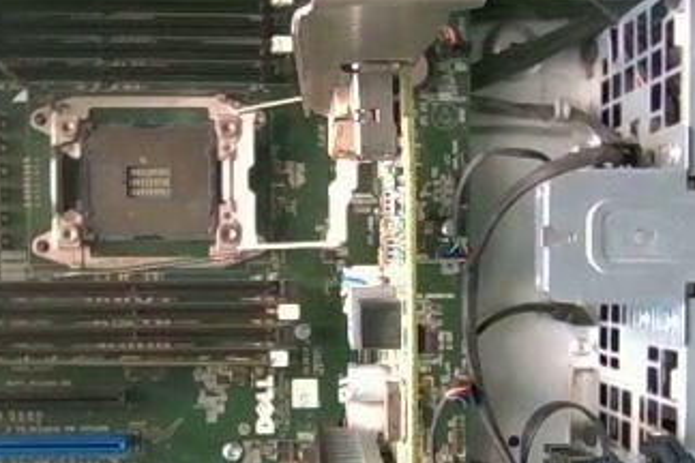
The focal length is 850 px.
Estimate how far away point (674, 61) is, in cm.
31.9
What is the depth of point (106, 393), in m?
0.374
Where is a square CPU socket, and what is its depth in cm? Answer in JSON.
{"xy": [149, 178], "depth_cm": 37.3}
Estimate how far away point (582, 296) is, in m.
0.308
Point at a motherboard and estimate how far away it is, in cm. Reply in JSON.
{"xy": [110, 271], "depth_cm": 37.3}
